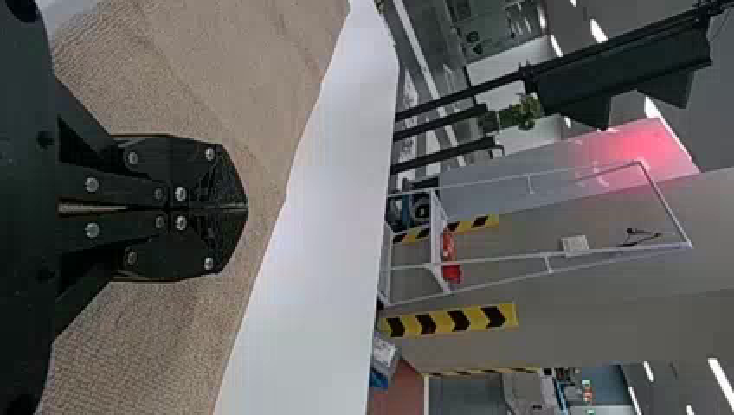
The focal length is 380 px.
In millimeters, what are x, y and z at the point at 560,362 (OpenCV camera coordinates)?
(1166, 975, 2323)

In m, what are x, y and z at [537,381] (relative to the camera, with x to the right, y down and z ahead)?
(2.645, 2.819, 5.989)

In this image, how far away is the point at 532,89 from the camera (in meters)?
2.017

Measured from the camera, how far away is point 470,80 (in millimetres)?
8601

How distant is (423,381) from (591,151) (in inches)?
78.77

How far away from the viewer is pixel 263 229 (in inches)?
11.87

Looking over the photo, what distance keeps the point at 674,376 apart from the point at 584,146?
23.045ft

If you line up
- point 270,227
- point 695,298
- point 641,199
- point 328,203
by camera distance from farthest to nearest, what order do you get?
point 641,199 > point 695,298 > point 328,203 > point 270,227

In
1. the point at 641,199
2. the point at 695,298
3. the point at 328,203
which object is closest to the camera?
the point at 328,203

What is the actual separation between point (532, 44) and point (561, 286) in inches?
309.69

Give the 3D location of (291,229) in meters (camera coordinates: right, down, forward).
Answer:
(-0.074, 0.021, 0.344)

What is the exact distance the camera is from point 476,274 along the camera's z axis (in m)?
2.166

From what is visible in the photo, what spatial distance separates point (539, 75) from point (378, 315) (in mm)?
1619

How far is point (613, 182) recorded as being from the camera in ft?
7.165

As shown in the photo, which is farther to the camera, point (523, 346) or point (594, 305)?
point (523, 346)

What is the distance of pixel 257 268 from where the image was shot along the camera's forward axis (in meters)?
0.290

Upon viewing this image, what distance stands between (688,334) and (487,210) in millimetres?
1208

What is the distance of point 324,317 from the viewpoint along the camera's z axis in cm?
35.4

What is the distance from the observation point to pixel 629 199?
206.1 cm

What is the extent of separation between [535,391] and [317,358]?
6779 millimetres

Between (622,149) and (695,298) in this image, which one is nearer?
(695,298)

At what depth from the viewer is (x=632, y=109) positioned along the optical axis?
217.12 inches

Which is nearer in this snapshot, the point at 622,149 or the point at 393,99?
the point at 393,99
